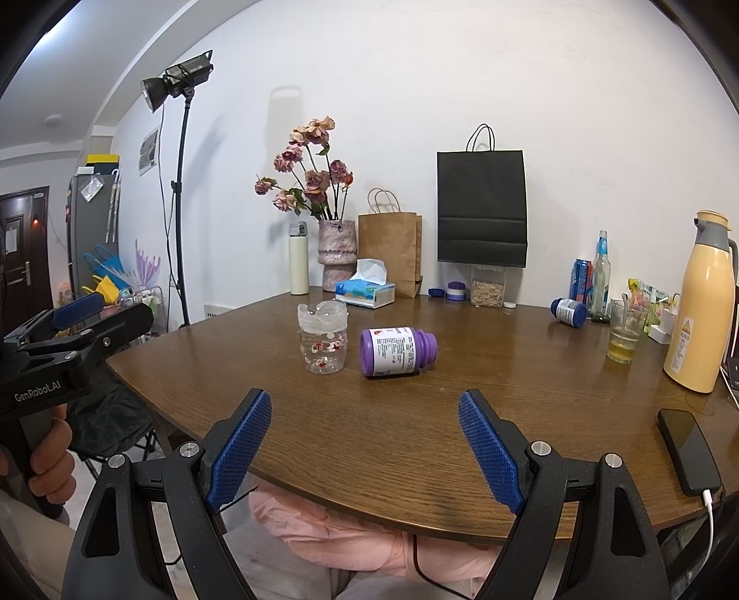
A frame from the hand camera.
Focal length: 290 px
From the lens, point 537,260 is about 75.5 centimeters away.
Comparing point 156,340 with point 559,154, the object at greater depth is point 559,154.
The vector from point 124,258 to point 156,340 has a length of 226.1 centimeters.
Judging by eye, point 124,258 is 183.0 centimeters from the camera.
Judging by eye, point 330,80 is 83.5 centimeters from the camera.
A string stretched from point 537,260 to point 330,80 would measure 101.8 centimeters.
Point 287,284 sits 114.9 centimeters from the camera.
The z-distance from the camera to point 443,235 is 74.7 centimeters.
